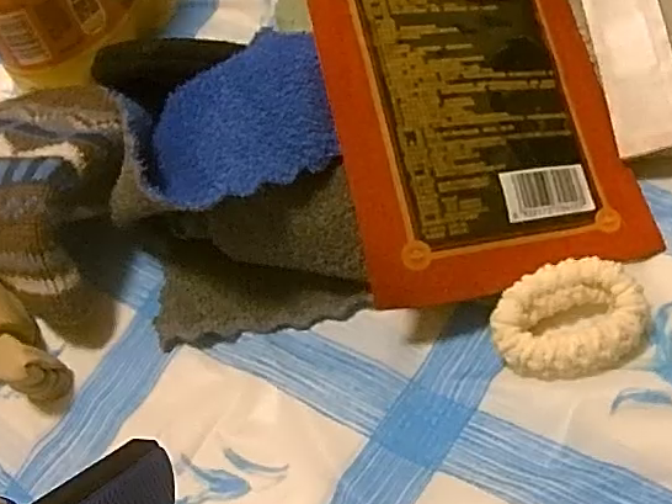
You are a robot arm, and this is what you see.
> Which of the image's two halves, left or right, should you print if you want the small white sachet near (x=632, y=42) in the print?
right
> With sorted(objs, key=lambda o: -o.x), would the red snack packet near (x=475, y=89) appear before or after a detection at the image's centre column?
before
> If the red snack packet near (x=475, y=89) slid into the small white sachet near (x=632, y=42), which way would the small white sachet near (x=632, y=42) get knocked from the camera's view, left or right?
right
